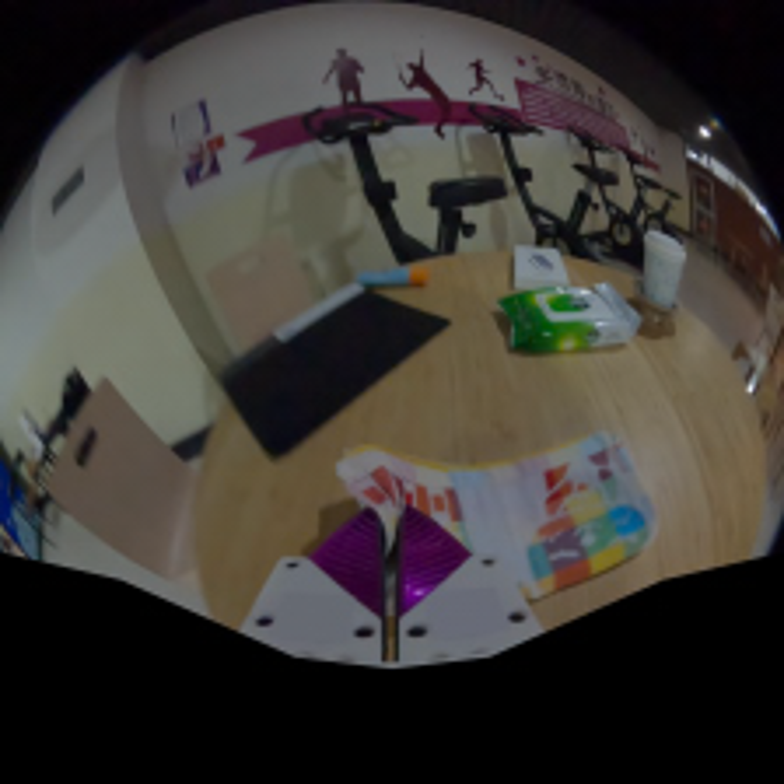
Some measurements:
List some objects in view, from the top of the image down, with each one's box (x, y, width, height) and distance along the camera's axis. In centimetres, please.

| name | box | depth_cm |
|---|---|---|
| black exercise bike | [301, 105, 207, 161] | 85.2 |
| black exercise bike | [567, 126, 77, 144] | 207.5 |
| white square box | [514, 245, 56, 45] | 50.5 |
| green wet wipes pack | [497, 284, 143, 70] | 37.1 |
| black clipboard | [220, 290, 228, 165] | 40.9 |

